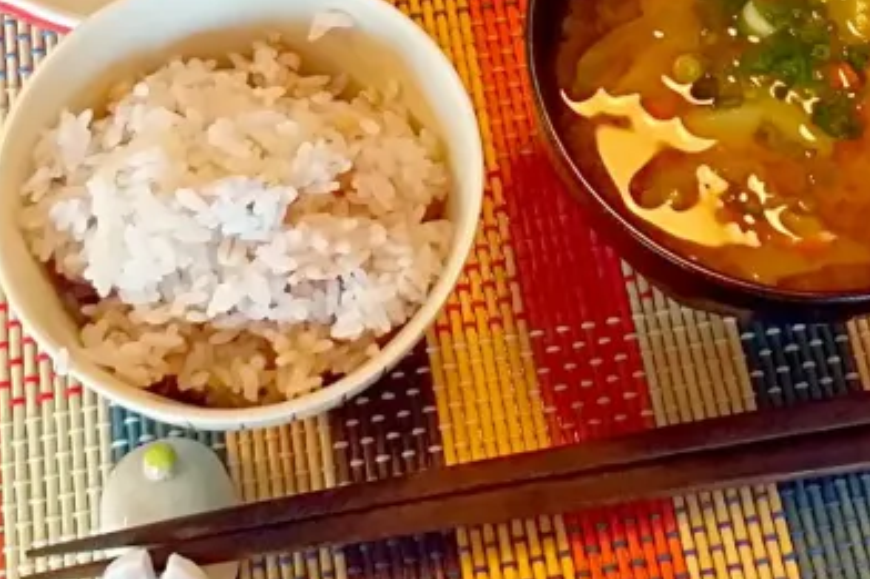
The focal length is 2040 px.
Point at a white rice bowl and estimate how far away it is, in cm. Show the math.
Position in the image: (240, 227)
Edge pixels: (23, 231), (444, 218)
Span in pixels = sqrt((444 - 23)^2 + (231 - 218)^2) = 421 px
Actual span ≈ 9.1 cm
Distance = focal length * actual span / span in pixels = 2040 * 9.1 / 421 = 44.1 cm
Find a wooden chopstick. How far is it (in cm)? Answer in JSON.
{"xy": [571, 480], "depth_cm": 42.8}
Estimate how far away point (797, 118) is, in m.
0.46
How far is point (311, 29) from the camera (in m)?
0.47
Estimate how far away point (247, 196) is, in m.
0.43
